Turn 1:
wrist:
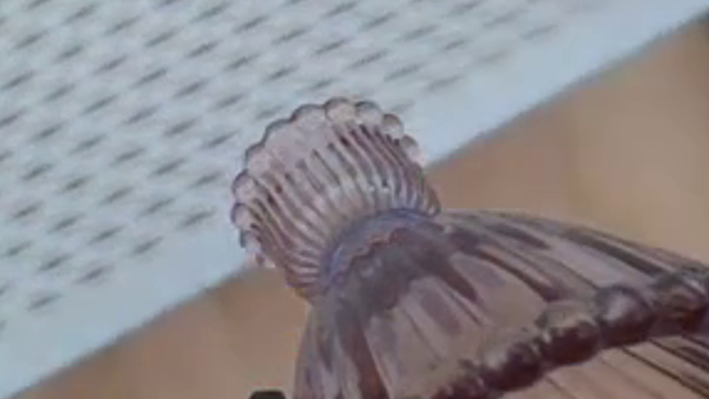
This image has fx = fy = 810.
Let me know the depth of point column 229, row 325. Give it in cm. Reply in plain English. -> Somewhere near 36.8 cm.
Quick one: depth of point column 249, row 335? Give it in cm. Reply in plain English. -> Roughly 37.0 cm.
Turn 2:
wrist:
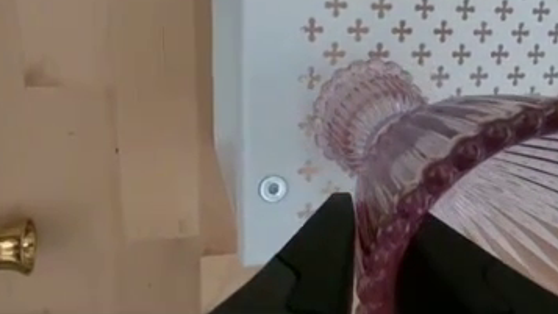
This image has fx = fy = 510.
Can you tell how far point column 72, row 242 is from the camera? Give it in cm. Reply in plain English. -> About 32.3 cm from the camera.
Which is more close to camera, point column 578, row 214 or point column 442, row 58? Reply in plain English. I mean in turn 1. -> The closer one is point column 442, row 58.
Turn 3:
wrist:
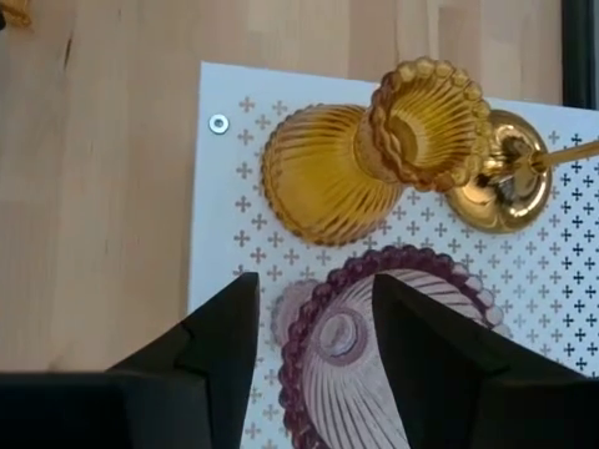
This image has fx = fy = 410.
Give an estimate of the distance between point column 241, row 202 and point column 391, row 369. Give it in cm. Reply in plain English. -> Somewhere around 11.3 cm.
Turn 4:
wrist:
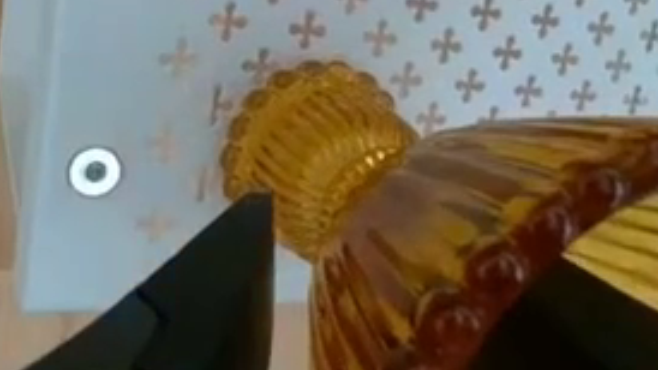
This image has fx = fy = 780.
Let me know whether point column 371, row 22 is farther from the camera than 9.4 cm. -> yes
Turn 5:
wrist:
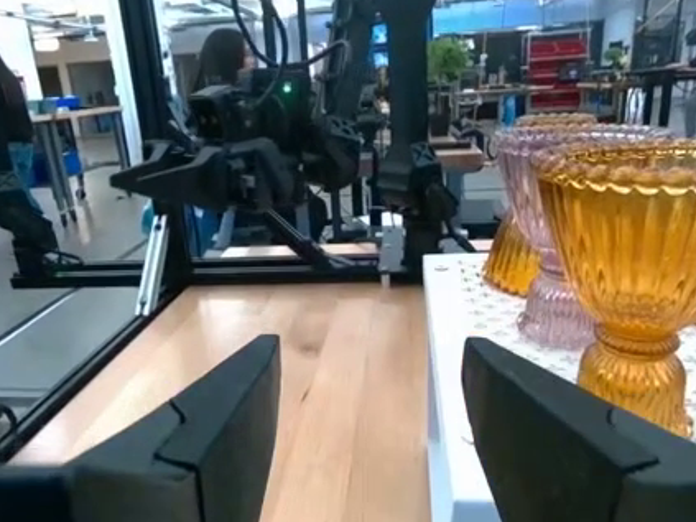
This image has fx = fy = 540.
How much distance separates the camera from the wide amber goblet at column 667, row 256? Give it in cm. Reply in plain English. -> It's roughly 14.3 cm from the lens.
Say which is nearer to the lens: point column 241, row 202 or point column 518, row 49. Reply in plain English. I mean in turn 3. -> Pretty sure it's point column 241, row 202.
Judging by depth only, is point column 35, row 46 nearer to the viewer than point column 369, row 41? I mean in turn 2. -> no
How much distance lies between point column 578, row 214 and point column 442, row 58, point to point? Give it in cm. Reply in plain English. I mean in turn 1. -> The distance is about 19.9 cm.
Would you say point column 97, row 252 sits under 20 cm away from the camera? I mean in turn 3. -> no
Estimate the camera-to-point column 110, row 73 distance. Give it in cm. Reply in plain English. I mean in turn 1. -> Maybe 21.8 cm.
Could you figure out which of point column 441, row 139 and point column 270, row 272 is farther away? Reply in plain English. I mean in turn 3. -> Point column 270, row 272 sits farther back.
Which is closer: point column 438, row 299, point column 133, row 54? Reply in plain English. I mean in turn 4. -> That would be point column 438, row 299.
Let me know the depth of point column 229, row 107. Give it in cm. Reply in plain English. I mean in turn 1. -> The camera is 22.5 cm from point column 229, row 107.
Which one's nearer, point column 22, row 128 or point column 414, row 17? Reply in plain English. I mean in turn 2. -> Point column 414, row 17 is closest.
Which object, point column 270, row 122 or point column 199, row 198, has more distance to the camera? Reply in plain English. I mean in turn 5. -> Farther: point column 270, row 122
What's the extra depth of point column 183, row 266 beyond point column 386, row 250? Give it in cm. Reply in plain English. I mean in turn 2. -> Something like 25.8 cm.
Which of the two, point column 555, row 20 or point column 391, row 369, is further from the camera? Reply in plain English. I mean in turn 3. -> Point column 555, row 20 is more distant.
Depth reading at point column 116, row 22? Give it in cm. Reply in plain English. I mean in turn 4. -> About 13.0 cm.
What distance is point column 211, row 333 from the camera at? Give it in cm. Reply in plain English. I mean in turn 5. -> I'd say 62.4 cm.
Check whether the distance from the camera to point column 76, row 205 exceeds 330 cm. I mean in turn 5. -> yes
